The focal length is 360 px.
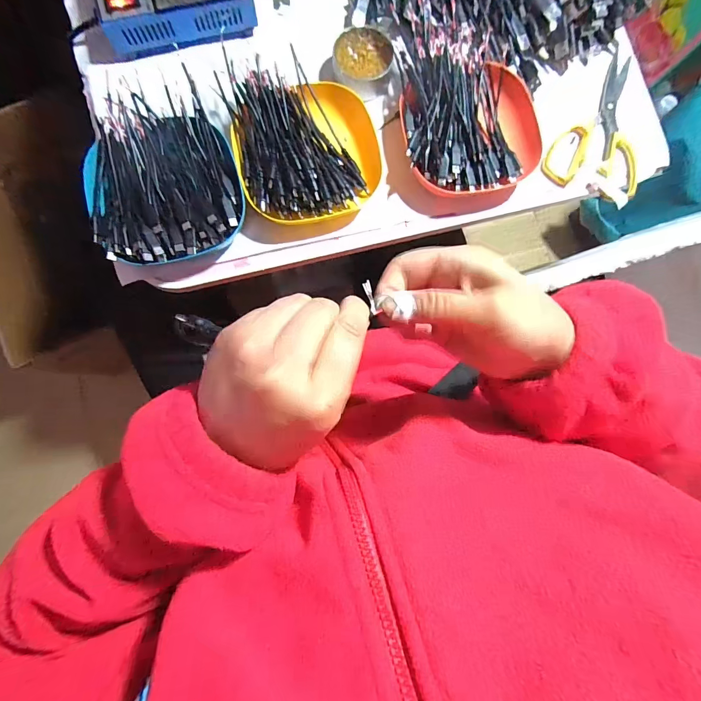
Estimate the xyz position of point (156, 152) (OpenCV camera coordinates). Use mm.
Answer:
(-185, -188, 346)

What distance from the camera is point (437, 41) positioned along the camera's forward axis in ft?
1.159

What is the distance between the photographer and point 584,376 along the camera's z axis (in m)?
0.208

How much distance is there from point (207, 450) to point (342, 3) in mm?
501

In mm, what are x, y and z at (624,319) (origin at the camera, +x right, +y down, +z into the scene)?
(159, -18, 211)

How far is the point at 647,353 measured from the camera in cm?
20.4

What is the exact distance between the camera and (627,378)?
0.204 metres

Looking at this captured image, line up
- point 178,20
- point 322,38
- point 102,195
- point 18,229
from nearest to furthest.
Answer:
point 102,195, point 178,20, point 322,38, point 18,229

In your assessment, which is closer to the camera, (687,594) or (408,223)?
(687,594)

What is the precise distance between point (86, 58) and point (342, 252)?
34.3 cm

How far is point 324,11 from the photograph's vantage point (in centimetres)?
40.6

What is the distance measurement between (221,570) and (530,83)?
533 mm

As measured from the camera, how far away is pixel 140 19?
14.01 inches

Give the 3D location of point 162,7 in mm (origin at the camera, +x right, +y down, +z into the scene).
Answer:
(-182, -332, 351)

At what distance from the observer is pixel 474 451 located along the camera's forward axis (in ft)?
0.780

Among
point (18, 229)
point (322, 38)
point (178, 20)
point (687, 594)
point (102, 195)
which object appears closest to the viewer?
point (687, 594)

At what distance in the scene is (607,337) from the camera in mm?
208

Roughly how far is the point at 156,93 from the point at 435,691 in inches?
18.90

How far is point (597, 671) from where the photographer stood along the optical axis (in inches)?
5.75

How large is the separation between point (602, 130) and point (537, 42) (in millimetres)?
119

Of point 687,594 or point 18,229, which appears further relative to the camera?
point 18,229

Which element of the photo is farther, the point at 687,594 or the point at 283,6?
the point at 283,6

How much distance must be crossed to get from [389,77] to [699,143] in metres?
0.548
